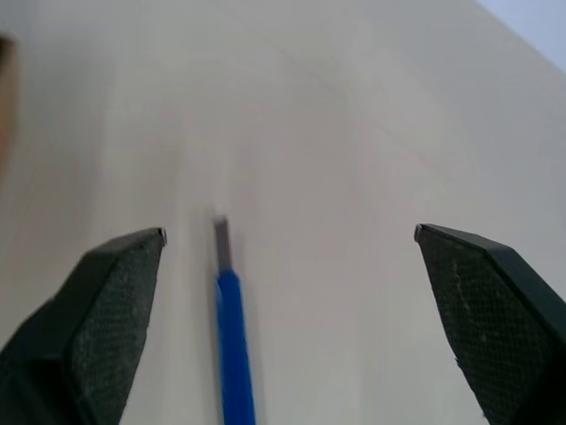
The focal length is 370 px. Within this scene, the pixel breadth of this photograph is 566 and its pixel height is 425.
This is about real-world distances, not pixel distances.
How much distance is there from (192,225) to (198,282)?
31mm

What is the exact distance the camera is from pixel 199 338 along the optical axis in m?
0.167

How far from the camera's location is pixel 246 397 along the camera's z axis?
15.9 cm

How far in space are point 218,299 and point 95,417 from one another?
0.117m

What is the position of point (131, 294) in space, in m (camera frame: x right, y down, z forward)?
(-0.032, 0.018, 0.078)

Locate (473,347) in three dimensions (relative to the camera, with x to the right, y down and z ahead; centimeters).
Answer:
(3.9, 2.8, 7.6)

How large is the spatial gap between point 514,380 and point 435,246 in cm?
3.5

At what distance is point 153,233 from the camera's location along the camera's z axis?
9.7cm

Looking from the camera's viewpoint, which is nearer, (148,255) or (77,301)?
(77,301)

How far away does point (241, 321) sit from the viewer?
17.6 cm

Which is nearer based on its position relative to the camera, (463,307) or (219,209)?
(463,307)

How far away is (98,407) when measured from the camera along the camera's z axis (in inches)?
2.47

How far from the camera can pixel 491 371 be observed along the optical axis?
0.070 meters

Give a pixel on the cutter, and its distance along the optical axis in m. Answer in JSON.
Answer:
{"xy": [232, 345], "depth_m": 0.168}

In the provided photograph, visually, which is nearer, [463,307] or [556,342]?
[556,342]

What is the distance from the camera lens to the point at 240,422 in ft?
0.501

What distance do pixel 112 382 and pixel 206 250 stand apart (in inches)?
4.83

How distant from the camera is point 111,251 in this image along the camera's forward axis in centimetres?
7.5
